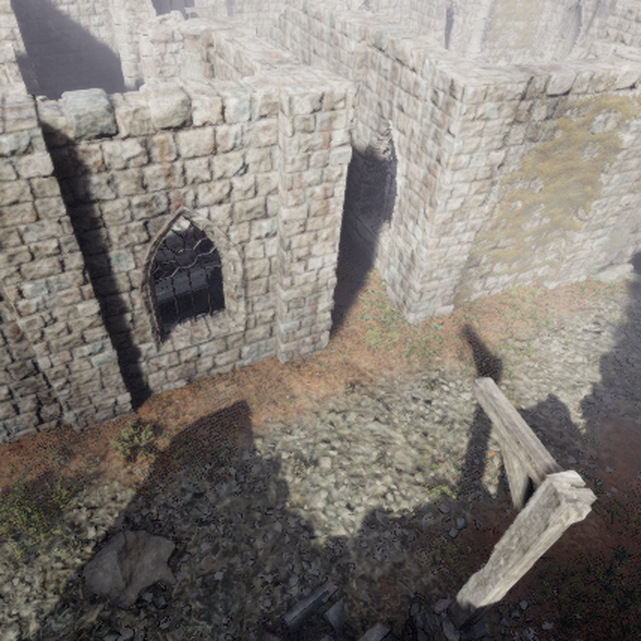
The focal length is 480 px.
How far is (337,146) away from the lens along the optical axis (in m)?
8.76

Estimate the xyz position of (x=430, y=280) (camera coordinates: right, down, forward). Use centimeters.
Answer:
(276, -100, 1252)

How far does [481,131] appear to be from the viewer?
10087mm

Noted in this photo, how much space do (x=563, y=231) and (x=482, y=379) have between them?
10.2m

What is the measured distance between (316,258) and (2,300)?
19.5ft

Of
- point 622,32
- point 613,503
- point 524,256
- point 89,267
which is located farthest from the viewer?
point 622,32

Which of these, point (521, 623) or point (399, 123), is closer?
point (521, 623)

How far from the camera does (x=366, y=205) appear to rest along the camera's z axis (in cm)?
1526

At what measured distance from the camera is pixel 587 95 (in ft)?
35.8

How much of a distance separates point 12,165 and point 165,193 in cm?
234

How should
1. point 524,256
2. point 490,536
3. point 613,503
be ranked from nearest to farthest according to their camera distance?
point 490,536 → point 613,503 → point 524,256

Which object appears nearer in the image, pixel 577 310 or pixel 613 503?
pixel 613 503

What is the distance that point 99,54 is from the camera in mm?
23066

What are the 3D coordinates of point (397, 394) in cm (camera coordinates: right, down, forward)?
(177, 176, 1140)

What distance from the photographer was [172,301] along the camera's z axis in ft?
42.4

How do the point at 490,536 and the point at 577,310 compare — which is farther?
the point at 577,310

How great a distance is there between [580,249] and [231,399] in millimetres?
10517

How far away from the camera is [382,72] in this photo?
1261cm

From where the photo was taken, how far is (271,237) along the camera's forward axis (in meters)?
9.78

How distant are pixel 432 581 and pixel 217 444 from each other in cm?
480

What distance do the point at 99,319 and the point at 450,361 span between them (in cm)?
828

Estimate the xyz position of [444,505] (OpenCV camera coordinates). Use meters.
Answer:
(2.33, 3.55, 9.29)

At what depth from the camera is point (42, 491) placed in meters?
9.00
